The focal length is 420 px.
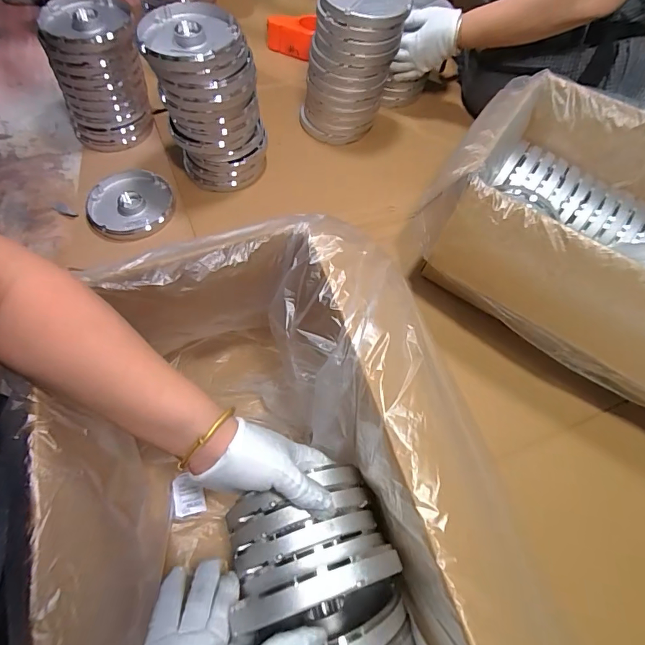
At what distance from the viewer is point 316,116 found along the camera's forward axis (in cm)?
71.4

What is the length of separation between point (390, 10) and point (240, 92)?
24.3cm

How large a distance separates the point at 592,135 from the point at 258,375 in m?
0.558

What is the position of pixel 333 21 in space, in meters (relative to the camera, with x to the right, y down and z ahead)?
(0.016, -0.435, 0.571)

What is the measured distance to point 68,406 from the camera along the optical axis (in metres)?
0.356

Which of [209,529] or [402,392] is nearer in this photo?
[402,392]

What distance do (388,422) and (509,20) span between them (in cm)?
63.1

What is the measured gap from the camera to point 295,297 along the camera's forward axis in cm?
39.5

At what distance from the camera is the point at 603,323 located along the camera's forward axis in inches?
18.28

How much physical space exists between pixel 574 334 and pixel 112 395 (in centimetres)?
47.9

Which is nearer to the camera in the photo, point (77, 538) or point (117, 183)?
point (77, 538)

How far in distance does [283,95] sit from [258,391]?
0.577 meters

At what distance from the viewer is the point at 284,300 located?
403 millimetres

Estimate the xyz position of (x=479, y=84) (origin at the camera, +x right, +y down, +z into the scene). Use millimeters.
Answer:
(284, -433, 732)

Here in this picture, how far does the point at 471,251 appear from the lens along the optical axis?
0.486 m

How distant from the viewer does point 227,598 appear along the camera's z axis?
0.364 meters

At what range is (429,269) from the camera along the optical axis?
62.3 centimetres

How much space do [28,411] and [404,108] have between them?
2.592 feet

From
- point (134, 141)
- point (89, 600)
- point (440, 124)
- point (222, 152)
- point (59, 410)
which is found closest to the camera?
point (89, 600)

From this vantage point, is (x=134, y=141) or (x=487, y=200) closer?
(x=487, y=200)

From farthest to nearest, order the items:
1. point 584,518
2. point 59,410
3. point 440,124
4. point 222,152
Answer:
point 440,124
point 222,152
point 584,518
point 59,410

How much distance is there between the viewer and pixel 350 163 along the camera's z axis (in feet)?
2.459

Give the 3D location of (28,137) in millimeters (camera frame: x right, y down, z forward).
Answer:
(-524, -332, 712)
